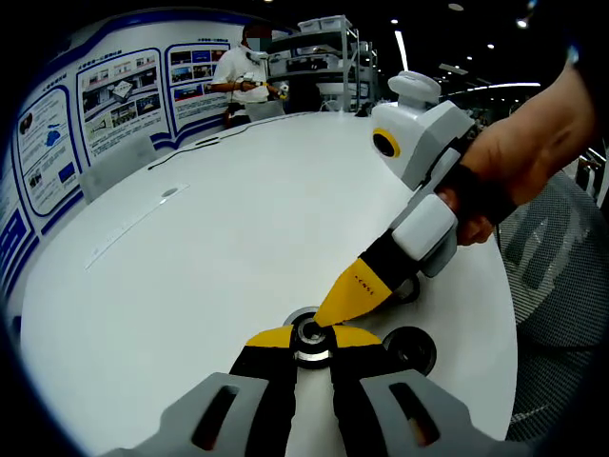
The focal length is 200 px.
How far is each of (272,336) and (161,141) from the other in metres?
2.32

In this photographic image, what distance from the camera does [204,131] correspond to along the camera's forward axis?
1964 mm

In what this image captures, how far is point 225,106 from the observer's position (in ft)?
6.74

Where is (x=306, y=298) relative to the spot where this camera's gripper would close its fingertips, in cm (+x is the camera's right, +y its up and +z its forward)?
(-0.5, 0.5, 4.6)

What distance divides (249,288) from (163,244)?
0.528 feet

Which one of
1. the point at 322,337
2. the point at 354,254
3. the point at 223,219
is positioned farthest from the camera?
the point at 223,219

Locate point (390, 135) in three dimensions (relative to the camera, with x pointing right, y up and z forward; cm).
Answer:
(5.9, 7.1, 12.5)

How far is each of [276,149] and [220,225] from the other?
34.2 centimetres

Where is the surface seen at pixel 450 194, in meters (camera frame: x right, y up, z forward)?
(0.078, 0.022, 0.090)

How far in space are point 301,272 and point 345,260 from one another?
4.5cm

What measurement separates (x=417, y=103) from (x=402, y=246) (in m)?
0.10

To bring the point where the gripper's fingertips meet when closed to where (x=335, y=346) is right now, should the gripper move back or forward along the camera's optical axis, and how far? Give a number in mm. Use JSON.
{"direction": "back", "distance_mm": 27}

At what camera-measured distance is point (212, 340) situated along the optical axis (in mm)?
130

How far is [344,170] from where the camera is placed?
1.209 ft

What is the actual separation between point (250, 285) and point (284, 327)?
8.1cm

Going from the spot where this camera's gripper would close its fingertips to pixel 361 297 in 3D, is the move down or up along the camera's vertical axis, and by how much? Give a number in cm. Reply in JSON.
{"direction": "up", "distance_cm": 2.3}

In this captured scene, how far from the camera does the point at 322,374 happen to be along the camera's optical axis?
111 millimetres

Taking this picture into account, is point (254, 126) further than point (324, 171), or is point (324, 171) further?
point (254, 126)

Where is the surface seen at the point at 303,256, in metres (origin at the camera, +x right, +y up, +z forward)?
(-0.006, -0.023, 0.201)

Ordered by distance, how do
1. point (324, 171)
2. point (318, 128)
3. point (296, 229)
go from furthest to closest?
1. point (318, 128)
2. point (324, 171)
3. point (296, 229)

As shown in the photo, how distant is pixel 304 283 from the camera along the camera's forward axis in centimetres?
17.4

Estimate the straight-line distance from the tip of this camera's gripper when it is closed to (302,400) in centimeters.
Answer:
5.3

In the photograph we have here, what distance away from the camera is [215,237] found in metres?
0.23

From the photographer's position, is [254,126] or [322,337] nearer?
[322,337]

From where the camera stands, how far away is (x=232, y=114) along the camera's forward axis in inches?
50.63

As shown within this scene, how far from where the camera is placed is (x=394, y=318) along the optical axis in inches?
5.51

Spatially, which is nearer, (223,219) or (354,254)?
(354,254)
